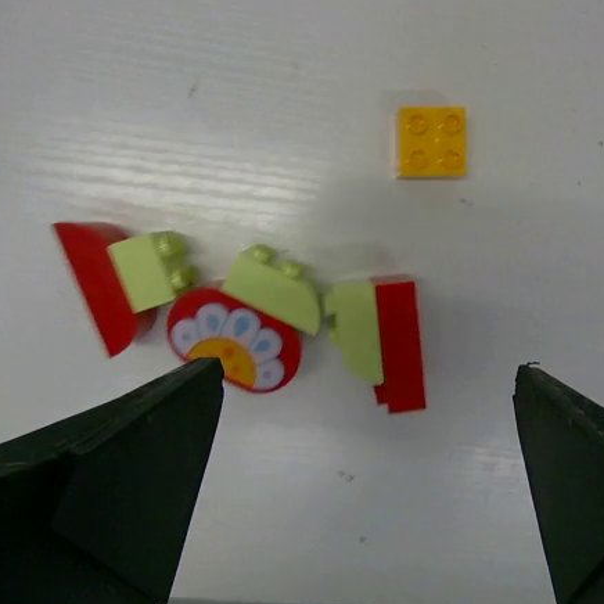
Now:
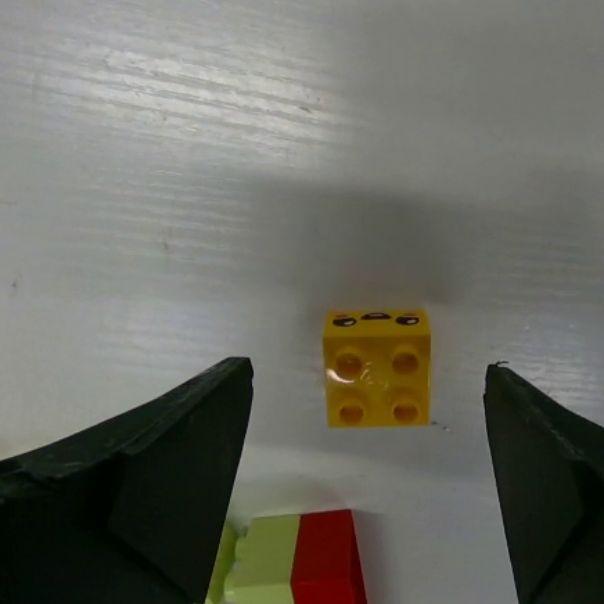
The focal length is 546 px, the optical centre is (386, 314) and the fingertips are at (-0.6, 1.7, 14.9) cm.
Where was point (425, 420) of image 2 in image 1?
[463, 173]
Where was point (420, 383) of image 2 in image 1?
[460, 142]
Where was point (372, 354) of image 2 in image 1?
[430, 117]
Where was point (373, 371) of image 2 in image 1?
[430, 131]
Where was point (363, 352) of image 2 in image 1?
[425, 115]
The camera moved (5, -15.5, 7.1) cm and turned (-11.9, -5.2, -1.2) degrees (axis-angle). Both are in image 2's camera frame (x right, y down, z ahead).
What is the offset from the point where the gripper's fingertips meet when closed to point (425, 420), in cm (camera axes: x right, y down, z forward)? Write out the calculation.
Match in image 1: (463, 173)
Lens distortion: small
Without the rotation = (463, 173) rotated by (11.9, 5.2, 1.2) degrees = (528, 42)
Disparity in y = 42 - 420 = -378 px
Pixels from centre = 42 - 314 = -272 px
Depth = (focal length * move down - pixels from centre * move ahead) / disparity = (546 * (-15.5) - (-272) * 7.1) / (-378) = (-8463 - (-1931.2)) / (-378) = -6531.8 / (-378) = 17.3 cm
Right of the camera = (x - centre x) * depth / focal length = (425 - 386) * 17.3 / 546 = 1.2 cm
Down from the camera = (y - centre y) * depth / focal length = (420 - 314) * 17.3 / 546 = 3.4 cm
Offset = (right, down, depth) - fingertips = (1.2, 3.4, 17.3) - (-0.6, 1.7, 14.9) = (1.8, 1.7, 2.4) cm
Would closing now pinch that exact spot? no
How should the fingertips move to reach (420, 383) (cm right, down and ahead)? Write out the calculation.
Match in image 1: (460, 142)
Lens distortion: small
Without the rotation = (460, 142) rotated by (11.9, 5.2, 1.2) degrees = (526, 4)
Disparity in y = 4 - 383 = -379 px
Pixels from centre = 4 - 314 = -310 px
Depth = (focal length * move down - pixels from centre * move ahead) / disparity = (546 * (-15.5) - (-310) * 7.1) / (-379) = (-8463 - (-2201)) / (-379) = -6262 / (-379) = 16.5 cm
Right of the camera = (x - centre x) * depth / focal length = (420 - 386) * 16.5 / 546 = 1.0 cm
Down from the camera = (y - centre y) * depth / focal length = (383 - 314) * 16.5 / 546 = 2.1 cm
Offset = (right, down, depth) - fingertips = (1.0, 2.1, 16.5) - (-0.6, 1.7, 14.9) = (1.6, 0.4, 1.6) cm
Would closing now pinch that exact spot? maybe
